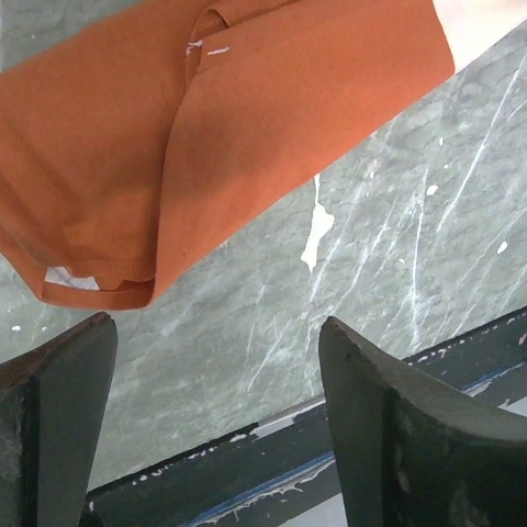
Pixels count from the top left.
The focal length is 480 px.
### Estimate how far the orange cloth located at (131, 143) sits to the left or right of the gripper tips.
1.3 inches to the left

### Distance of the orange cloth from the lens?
6.9 inches

